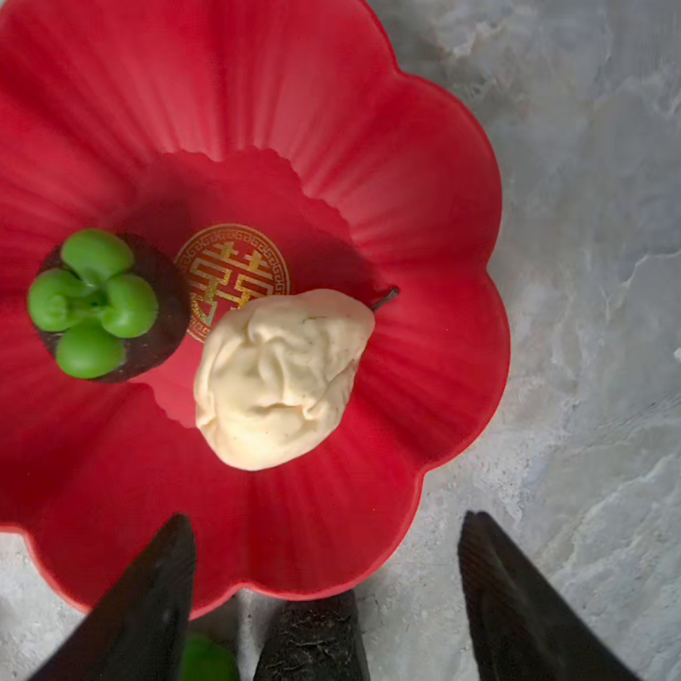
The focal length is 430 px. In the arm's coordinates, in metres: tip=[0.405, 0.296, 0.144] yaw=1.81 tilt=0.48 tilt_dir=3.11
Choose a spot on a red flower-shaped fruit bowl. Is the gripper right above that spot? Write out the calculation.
Red flower-shaped fruit bowl: pixel (208, 115)
Where the gripper would land: (296, 432)
Gap right in the image ≈ -0.038 m
Gap up in the image ≈ 0.129 m
Image right, in the arm's axes = (cos(yaw), sin(yaw)) = (cos(1.81), sin(1.81)) = (-0.237, 0.972)
Image up, in the arm's axes = (-sin(yaw), cos(yaw)) = (-0.972, -0.237)
Move = gap right × image right + gap up × image up = -0.038 × (-0.237, 0.972) + 0.129 × (-0.972, -0.237) = (-0.116, -0.068) m
Goal = tip + move = (0.405, 0.296) + (-0.116, -0.068) = (0.289, 0.228) m
Length of the move = √((-0.116)² + (-0.068)²) = 0.134 m
Lined up (within 0.02 m)? 0.134 ≥ 0.02, so no
